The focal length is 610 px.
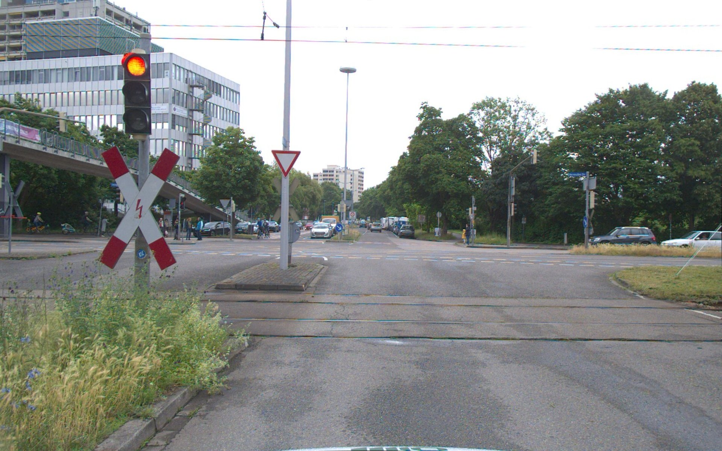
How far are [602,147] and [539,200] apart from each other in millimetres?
9639

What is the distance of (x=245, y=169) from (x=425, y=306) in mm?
40672

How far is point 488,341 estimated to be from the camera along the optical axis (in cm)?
802

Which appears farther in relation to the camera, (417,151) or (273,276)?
(417,151)

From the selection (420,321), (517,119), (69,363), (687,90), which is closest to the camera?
(69,363)

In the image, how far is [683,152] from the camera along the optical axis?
50.9m

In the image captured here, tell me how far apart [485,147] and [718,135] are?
22.4 m

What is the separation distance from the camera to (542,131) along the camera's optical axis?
6493cm

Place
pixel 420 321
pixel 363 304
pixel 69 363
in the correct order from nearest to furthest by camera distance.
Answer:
pixel 69 363, pixel 420 321, pixel 363 304

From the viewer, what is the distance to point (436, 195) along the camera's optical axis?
232 ft

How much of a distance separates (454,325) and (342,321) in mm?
1742

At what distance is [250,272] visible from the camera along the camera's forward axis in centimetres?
1614

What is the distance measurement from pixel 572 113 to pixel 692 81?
34.4ft

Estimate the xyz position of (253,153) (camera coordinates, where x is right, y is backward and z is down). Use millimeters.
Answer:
(-9713, -51853, -5593)

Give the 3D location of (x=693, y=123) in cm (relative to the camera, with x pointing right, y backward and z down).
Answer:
(2931, -5455, -842)

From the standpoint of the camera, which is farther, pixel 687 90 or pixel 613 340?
pixel 687 90

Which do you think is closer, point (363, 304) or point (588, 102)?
point (363, 304)

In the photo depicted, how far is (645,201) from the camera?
5621cm

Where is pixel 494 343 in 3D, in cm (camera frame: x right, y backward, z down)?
(164, -781, 150)

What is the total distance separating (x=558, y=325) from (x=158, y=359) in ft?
21.4

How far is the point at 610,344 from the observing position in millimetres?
8013

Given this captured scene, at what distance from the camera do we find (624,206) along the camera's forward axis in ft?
173

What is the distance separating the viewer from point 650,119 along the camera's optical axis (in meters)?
52.6
